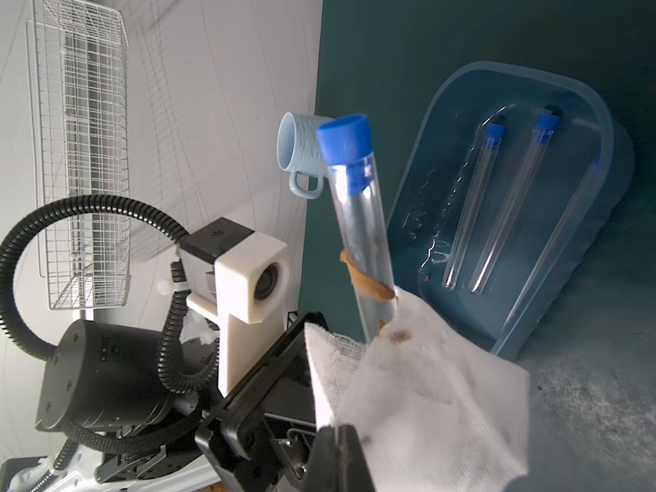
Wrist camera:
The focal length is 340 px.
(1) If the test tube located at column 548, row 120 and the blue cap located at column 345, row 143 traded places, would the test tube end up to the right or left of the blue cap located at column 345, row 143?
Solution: left
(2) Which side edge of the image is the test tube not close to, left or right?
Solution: left
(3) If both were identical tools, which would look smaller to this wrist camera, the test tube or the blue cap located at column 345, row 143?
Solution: the test tube
